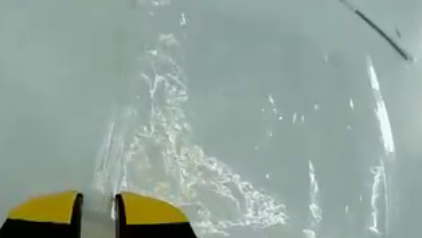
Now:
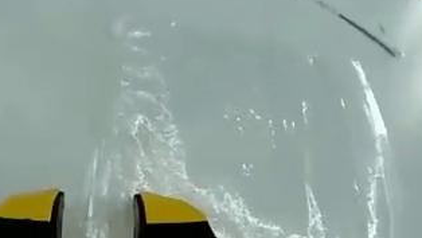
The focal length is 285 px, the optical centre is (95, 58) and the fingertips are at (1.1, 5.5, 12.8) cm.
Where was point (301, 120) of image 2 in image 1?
[311, 113]
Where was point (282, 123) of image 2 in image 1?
[292, 114]
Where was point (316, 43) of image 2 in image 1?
[332, 35]
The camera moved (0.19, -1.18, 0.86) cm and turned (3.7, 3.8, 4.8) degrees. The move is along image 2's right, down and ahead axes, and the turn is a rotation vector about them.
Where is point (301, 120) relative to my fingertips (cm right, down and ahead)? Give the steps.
In image 1: (311, 113)
Lens distortion: too large to triangulate
Depth: about 15.9 cm
Right of the camera: about 14.6 cm
Down from the camera: about 4.4 cm
Offset = (right, down, depth) - fingertips = (14.6, 4.4, 15.9) - (1.1, 5.5, 12.8) = (13.5, -1.1, 3.1) cm
If I closed now, would that point be between the fingertips? no
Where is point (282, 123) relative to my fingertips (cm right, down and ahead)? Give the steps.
In image 1: (292, 114)
Lens distortion: too large to triangulate
Depth: about 15.9 cm
Right of the camera: about 12.7 cm
Down from the camera: about 4.4 cm
Offset = (right, down, depth) - fingertips = (12.7, 4.4, 15.9) - (1.1, 5.5, 12.8) = (11.6, -1.1, 3.1) cm
If I closed now, would that point be between the fingertips? no
